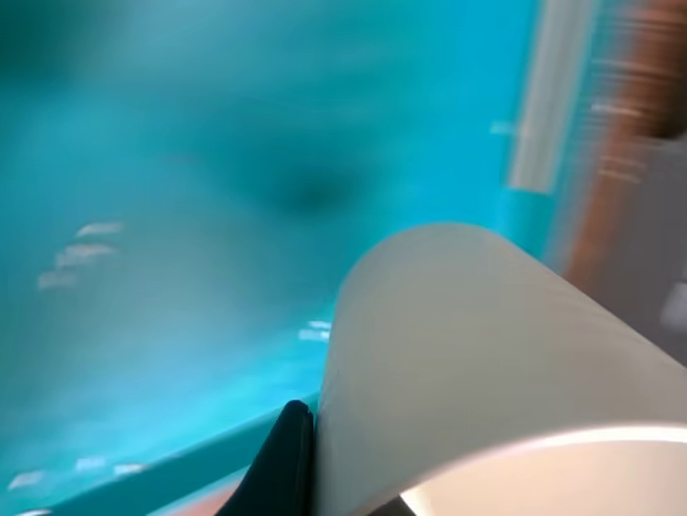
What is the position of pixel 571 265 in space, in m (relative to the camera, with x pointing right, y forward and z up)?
(0.142, 0.297, -0.005)

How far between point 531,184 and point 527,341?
0.564ft

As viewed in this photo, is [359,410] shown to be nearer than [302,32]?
Yes

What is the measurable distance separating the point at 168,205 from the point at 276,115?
4.4cm

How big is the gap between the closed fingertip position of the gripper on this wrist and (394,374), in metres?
0.032

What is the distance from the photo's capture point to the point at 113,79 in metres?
0.117

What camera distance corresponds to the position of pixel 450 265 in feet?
0.333

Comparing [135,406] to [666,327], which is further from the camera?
[666,327]

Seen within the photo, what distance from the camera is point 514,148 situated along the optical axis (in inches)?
8.24

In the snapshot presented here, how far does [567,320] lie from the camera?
0.240ft

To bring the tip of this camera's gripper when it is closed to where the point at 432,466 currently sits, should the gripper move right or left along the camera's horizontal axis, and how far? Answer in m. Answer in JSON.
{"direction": "right", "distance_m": 0.016}

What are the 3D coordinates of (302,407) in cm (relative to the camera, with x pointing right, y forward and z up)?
(-0.8, 8.9, -2.9)

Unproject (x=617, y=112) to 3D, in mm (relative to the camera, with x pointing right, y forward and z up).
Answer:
(140, 245, 74)

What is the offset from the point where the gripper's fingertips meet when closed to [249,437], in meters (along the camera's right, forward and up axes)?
(-0.035, 0.107, -0.045)

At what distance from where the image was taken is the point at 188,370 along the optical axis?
0.566ft

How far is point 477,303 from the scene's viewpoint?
3.21 inches

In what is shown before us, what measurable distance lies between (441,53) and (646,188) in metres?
0.159

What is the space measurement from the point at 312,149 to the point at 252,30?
42mm

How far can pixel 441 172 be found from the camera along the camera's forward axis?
0.194 metres

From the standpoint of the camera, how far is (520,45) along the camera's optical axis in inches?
7.27

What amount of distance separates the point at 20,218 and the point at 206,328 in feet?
0.233

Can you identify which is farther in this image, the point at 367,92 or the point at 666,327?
the point at 666,327

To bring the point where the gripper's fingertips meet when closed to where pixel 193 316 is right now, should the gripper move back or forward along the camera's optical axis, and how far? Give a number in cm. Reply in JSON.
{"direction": "forward", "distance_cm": 6.8}

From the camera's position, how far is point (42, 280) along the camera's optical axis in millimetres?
130

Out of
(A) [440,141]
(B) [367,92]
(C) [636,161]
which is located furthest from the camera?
(C) [636,161]

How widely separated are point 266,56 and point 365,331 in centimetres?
8.9

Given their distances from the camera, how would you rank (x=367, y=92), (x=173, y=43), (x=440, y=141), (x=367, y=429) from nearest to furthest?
(x=367, y=429)
(x=173, y=43)
(x=367, y=92)
(x=440, y=141)
